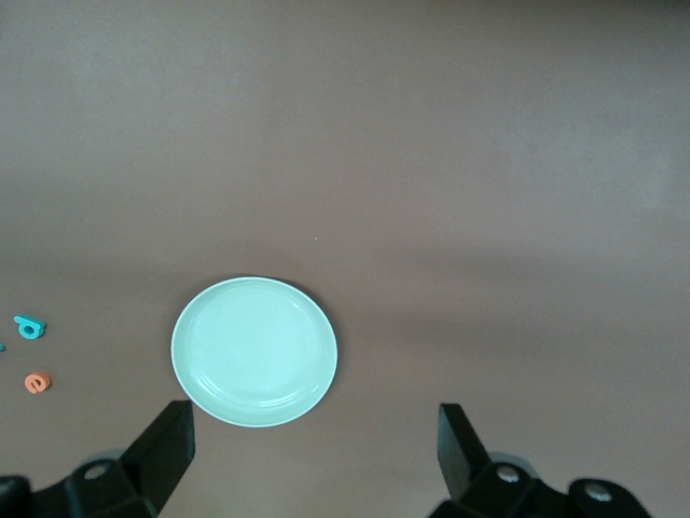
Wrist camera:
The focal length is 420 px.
Question: Could you estimate how far the surface at <629, 125> is from the camera?
Options: 134.2 cm | 94.2 cm | 66.2 cm | 46.4 cm
Answer: 46.4 cm

Question: depth from camera for the surface at <560, 465>
Options: 57.9 cm | 115.0 cm
Answer: 57.9 cm

Question: Does the surface at <508, 389> fall at a range of less than 26 cm from the camera?
Options: No | Yes
Answer: No

Question: I want the one farther from the camera, the surface at <145, 111> or the surface at <453, 335>.
Options: the surface at <453, 335> | the surface at <145, 111>
Answer: the surface at <453, 335>

Question: Estimate the true distance between the surface at <453, 335> and the surface at <508, 389>.
Options: 28.1 cm | 17.6 cm | 11.0 cm
Answer: 11.0 cm

